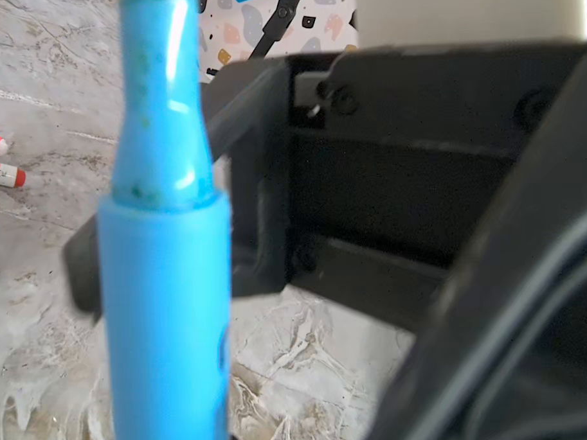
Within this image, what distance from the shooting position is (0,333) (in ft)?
0.838

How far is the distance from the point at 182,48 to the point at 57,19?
0.583 meters

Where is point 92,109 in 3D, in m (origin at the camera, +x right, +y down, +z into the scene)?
(-0.222, -0.115, 0.442)

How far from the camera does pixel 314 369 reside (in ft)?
1.421

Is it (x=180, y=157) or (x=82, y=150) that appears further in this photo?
(x=82, y=150)

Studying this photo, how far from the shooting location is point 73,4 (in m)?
0.538

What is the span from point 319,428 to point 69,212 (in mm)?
281

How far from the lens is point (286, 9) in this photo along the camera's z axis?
0.497 metres

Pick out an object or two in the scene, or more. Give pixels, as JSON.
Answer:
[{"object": "blue pen", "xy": [164, 346]}]

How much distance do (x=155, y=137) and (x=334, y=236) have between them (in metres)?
0.098

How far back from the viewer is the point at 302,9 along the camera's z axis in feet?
2.122

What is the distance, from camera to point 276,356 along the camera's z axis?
0.411m

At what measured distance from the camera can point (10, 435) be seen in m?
0.230

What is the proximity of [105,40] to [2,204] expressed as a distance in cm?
31.3

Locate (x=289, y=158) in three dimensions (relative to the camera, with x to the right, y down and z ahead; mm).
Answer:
(-3, -17, 135)

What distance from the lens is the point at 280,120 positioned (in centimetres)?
12.8

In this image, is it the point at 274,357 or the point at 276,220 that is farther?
the point at 274,357
